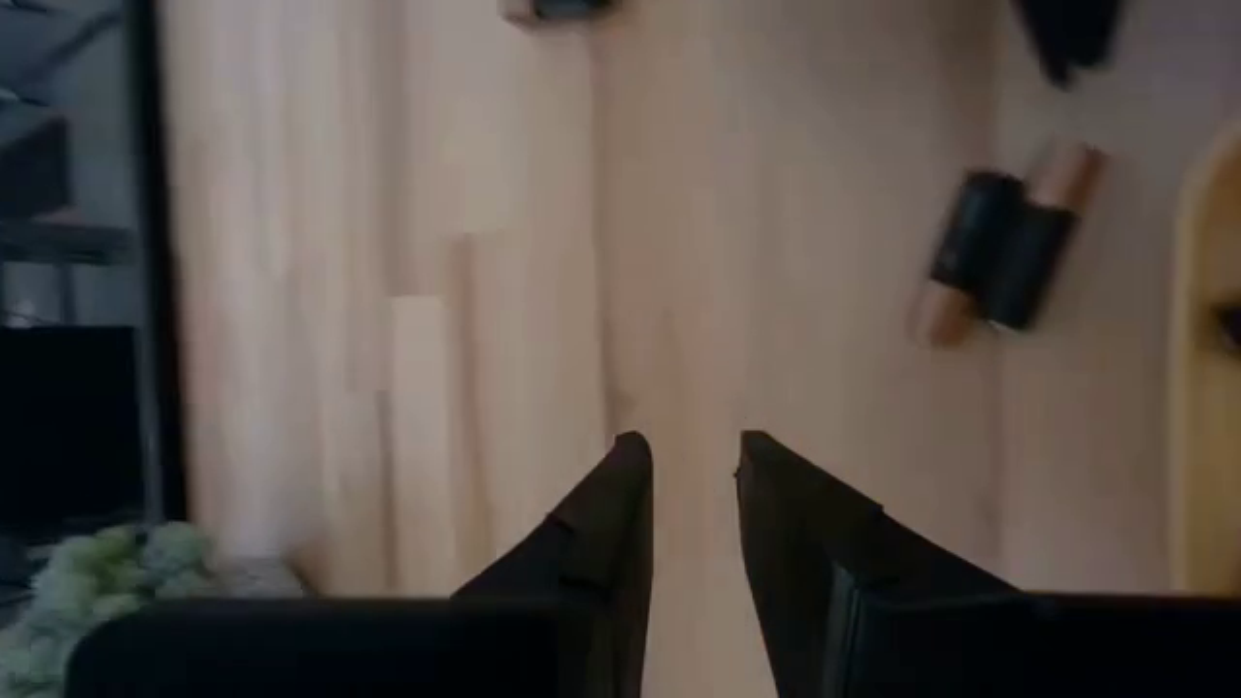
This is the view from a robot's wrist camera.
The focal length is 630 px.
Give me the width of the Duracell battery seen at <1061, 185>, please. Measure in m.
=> 0.012 m
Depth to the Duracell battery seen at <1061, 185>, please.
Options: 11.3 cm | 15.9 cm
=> 15.9 cm
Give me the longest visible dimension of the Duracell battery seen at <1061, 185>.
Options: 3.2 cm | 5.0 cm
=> 5.0 cm
